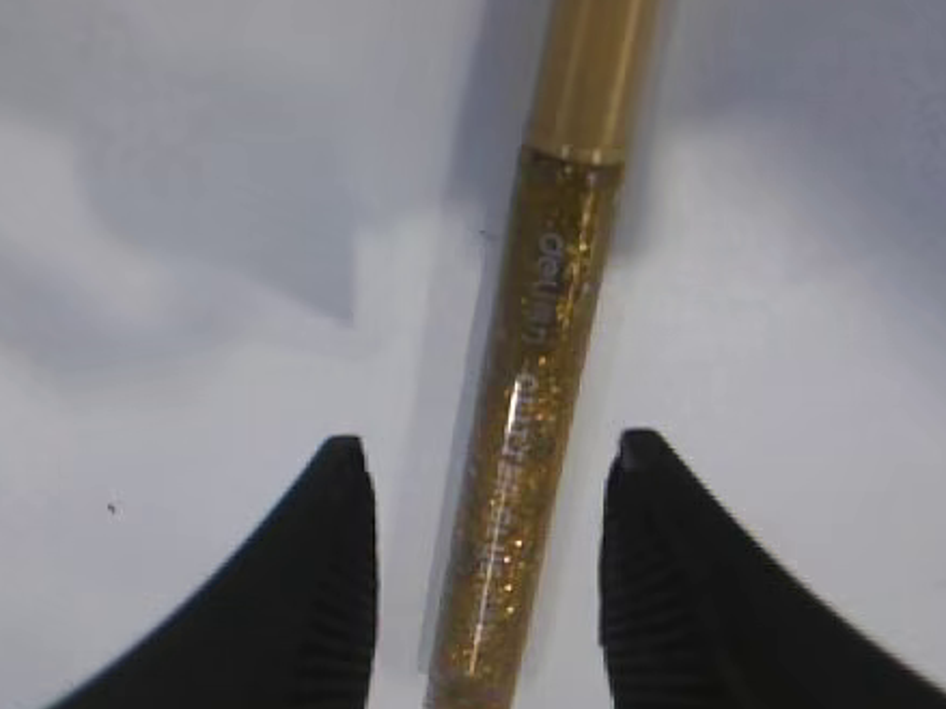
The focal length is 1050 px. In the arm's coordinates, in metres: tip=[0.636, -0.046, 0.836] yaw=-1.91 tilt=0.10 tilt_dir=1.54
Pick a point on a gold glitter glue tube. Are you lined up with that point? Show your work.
Gold glitter glue tube: pixel (569, 169)
Where the gripper would land: (498, 332)
Error right in the picture ≈ 0.009 m
Error up in the picture ≈ 0.025 m
Picture right, in the arm's axes = (cos(yaw), sin(yaw)) = (cos(-1.91), sin(-1.91)) = (-0.333, -0.943)
Picture up, in the arm's axes = (-sin(yaw), cos(yaw)) = (0.943, -0.333)
Move = error right × picture right + error up × picture up = 0.009 × (-0.333, -0.943) + 0.025 × (0.943, -0.333) = (0.021, -0.017) m
New position = tip + move = (0.636, -0.046) + (0.021, -0.017) = (0.657, -0.063) m
Distance to move = √(0.021² + (-0.017)²) = 0.027 m
Lined up (within 0.02 m)? 0.027 ≥ 0.02, so no
